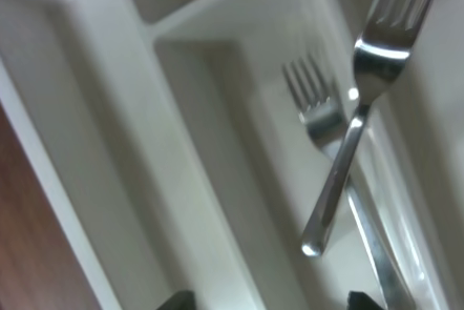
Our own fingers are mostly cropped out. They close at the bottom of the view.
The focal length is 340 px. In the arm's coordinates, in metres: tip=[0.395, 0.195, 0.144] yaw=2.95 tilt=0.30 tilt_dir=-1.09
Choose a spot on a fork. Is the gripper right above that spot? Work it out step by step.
Fork: at (323, 119)
Where the gripper would land: (309, 191)
Gap right in the image ≈ 0.009 m
Gap up in the image ≈ 0.050 m
Image right, in the arm's axes = (cos(yaw), sin(yaw)) = (cos(2.95), sin(2.95)) = (-0.982, 0.190)
Image up, in the arm's axes = (-sin(yaw), cos(yaw)) = (-0.190, -0.982)
Move = gap right · image right + gap up · image up = 0.009 · (-0.982, 0.190) + 0.050 · (-0.190, -0.982) = (-0.018, -0.047) m
New position = tip + move = (0.395, 0.195) + (-0.018, -0.047) = (0.377, 0.148) m
Distance to move = √((-0.018)² + (-0.047)²) = 0.050 m
Lined up (within 0.02 m)? 0.050 ≥ 0.02, so no
